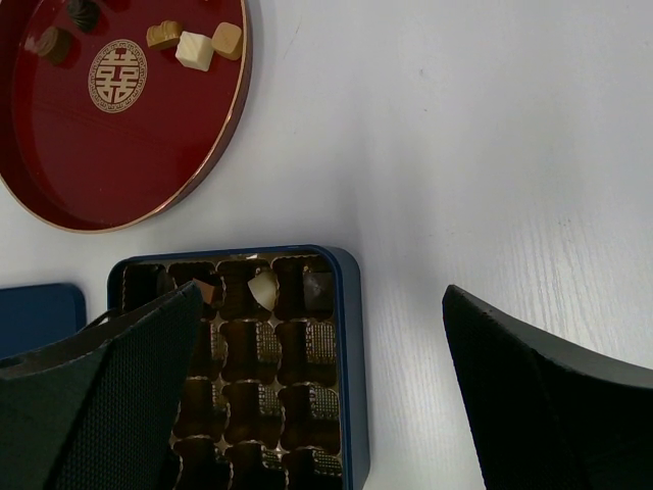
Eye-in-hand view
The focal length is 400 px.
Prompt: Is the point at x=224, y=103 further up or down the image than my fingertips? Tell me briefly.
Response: The point at x=224, y=103 is further up in the image.

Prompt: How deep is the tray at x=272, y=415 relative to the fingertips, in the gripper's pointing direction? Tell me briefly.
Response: Roughly 1.4 cm.

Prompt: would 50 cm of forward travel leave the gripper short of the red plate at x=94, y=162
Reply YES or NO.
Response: NO

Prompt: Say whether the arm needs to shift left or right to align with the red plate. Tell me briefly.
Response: Left for the red plate.

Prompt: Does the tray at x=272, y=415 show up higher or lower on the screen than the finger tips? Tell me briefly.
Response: The tray at x=272, y=415 is lower in the picture.

